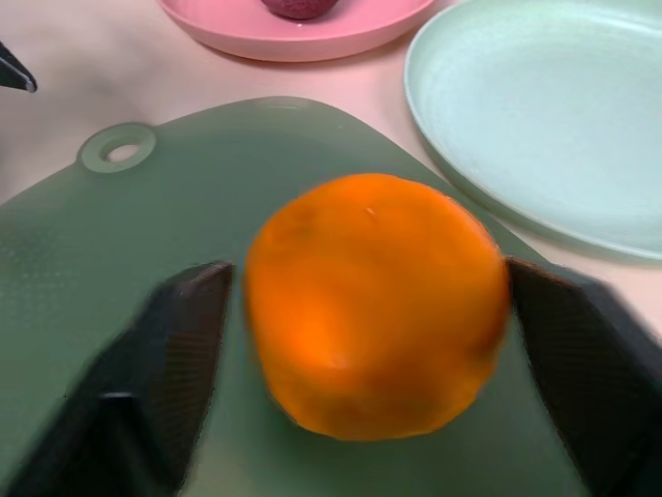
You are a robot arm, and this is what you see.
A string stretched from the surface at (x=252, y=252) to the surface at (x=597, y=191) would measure 0.16 m.
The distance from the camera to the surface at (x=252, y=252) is 0.10 m.
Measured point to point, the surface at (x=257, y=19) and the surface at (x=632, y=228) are 0.24 m apart.
